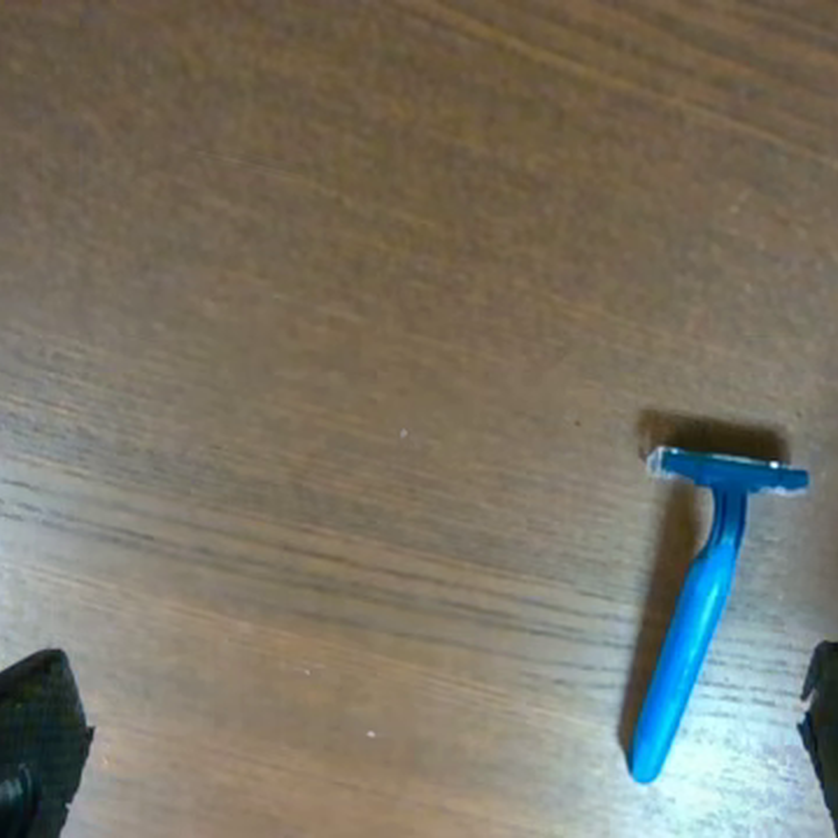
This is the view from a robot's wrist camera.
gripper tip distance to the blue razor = 14 centimeters
